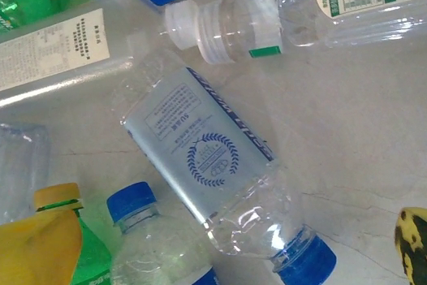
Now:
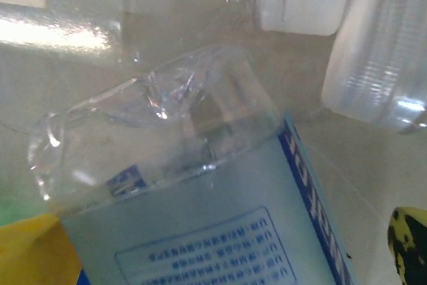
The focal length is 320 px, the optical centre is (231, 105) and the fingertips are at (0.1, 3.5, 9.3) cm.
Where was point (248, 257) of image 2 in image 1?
[183, 98]
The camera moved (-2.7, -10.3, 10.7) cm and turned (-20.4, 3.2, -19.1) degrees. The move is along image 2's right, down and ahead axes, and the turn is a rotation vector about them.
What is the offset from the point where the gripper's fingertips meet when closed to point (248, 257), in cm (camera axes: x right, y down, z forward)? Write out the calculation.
Same point in image 1: (183, 98)
Lens distortion: small
Corrected for the turn = (183, 98) rotated by (20.4, -3.2, 19.1) degrees = (185, -41)
Shift in y = -41 - 257 = -298 px
Pixels from centre = -41 - 105 = -146 px
Depth = (focal length × move down - pixels from centre × move ahead) / shift = (320 × (-10.3) - (-146) × 10.7) / (-298) = (-3296 - (-1562.2)) / (-298) = -1733.8 / (-298) = 5.8 cm
Right of the camera = (x - centre x) × depth / focal length = (248 - 231) × 5.8 / 320 = 0.3 cm
Down from the camera = (y - centre y) × depth / focal length = (257 - 105) × 5.8 / 320 = 2.8 cm
From the fingertips = (right, down, depth) - fingertips = (0.3, 2.8, 5.8) - (0.1, 3.5, 9.3) = (0.2, -0.7, -3.5) cm
Between the fingers? no
